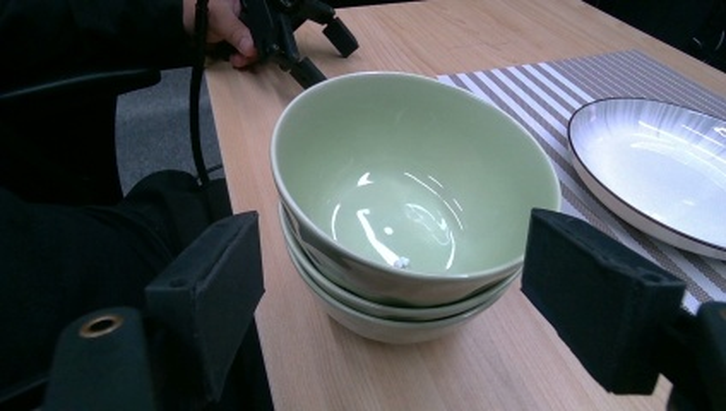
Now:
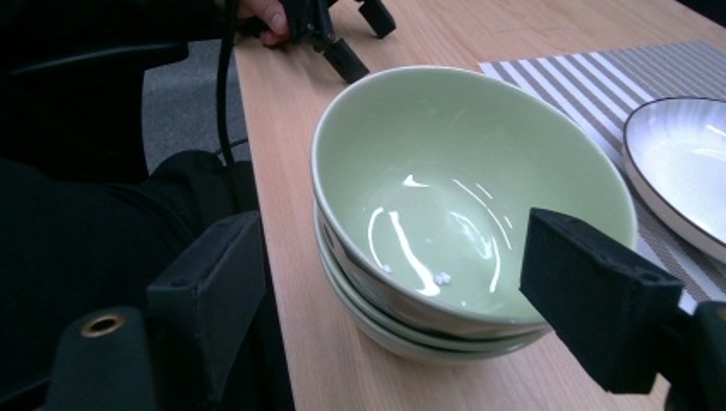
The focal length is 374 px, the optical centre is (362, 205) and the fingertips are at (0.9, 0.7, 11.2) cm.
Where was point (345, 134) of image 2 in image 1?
[303, 135]
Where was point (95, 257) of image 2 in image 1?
[72, 270]
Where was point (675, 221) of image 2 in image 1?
[619, 207]
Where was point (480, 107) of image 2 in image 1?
[427, 105]
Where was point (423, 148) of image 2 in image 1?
[379, 146]
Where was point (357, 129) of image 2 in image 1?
[316, 129]
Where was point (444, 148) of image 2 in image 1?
[399, 145]
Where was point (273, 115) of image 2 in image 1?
[244, 131]
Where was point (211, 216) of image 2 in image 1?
[188, 229]
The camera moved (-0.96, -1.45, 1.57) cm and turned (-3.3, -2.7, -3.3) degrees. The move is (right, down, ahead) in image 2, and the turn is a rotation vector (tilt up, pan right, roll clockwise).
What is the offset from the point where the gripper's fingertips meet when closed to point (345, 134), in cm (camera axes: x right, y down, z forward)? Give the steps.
Same point in image 1: (303, 135)
Lens distortion: small
Corrected for the turn = (303, 135) rotated by (3.3, 2.7, 3.3) degrees = (325, 110)
Disparity in y = 110 − 134 = -24 px
Pixels from centre = 110 − 205 = -95 px
Depth = (focal length × move down − pixels from centre × move ahead) / disparity = (374 × (-1.45) − (-95) × 1.57) / (-24) = (-542.3 − (-149.15)) / (-24) = -393.15 / (-24) = 16.4 cm
Right of the camera = (x − centre x) × depth / focal length = (345 − 362) × 16.4 / 374 = -0.7 cm
Down from the camera = (y − centre y) × depth / focal length = (134 − 205) × 16.4 / 374 = -3.1 cm
From the fingertips = (right, down, depth) − fingertips = (-0.7, -3.1, 16.4) − (0.9, 0.7, 11.2) = (-1.6, -3.8, 5.2) cm
Is that point where the fingertips would close? no
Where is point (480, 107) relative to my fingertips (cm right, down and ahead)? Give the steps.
Same point in image 1: (427, 105)
Lens distortion: small
Corrected for the turn = (427, 105) rotated by (3.3, 2.7, 3.3) degrees = (453, 85)
Disparity in x = 453 − 480 = -27 px
Pixels from centre = 453 − 362 = 91 px
Depth = (focal length × move right − pixels from centre × move ahead) / disparity = (374 × (-0.96) − 91 × 1.57) / (-27) = (-359.04 − 142.87) / (-27) = -501.91 / (-27) = 18.6 cm
Right of the camera = (x − centre x) × depth / focal length = (480 − 362) × 18.6 / 374 = 5.9 cm
Down from the camera = (y − centre y) × depth / focal length = (107 − 205) × 18.6 / 374 = -4.9 cm
From the fingertips = (right, down, depth) − fingertips = (5.9, -4.9, 18.6) − (0.9, 0.7, 11.2) = (5.0, -5.6, 7.4) cm
Is that point where the fingertips would close? no
